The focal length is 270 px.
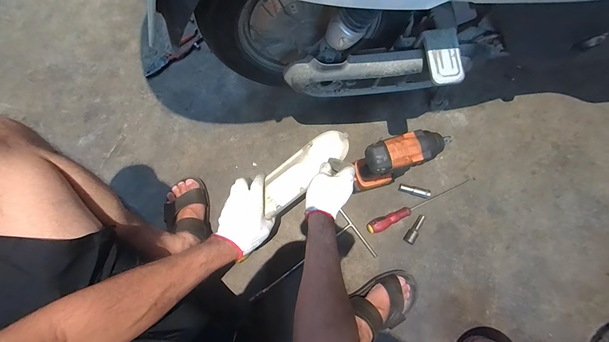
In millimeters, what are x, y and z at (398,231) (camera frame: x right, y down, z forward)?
(235, 152, 668)

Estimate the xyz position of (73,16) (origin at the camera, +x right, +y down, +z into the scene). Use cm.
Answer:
(-69.4, -46.5, 80.0)

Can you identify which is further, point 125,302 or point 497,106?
point 497,106

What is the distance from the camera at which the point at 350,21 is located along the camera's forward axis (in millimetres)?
362

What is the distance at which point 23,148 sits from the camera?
317 millimetres

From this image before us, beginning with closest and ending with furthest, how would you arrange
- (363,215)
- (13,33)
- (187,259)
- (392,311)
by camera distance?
(187,259) → (392,311) → (363,215) → (13,33)

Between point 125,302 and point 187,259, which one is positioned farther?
point 187,259

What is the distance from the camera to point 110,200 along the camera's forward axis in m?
0.402

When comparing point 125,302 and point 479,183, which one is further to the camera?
point 479,183

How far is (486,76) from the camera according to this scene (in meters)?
0.749

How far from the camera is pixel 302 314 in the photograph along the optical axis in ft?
1.190

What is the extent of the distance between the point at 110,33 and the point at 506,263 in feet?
4.153

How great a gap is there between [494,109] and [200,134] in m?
0.817

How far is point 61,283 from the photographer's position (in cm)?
30.4

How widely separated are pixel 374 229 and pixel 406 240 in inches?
3.51

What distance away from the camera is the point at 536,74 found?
0.755m

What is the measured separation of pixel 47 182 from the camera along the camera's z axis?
12.47 inches

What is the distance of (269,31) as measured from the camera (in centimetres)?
48.8

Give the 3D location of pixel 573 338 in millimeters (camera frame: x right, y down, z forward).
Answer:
(657, 409, 650)

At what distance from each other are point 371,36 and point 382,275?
21.37 inches

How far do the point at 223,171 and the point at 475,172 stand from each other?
0.671m

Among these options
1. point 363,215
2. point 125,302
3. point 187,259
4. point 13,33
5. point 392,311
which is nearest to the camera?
point 125,302

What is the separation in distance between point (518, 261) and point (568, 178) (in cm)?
27.5
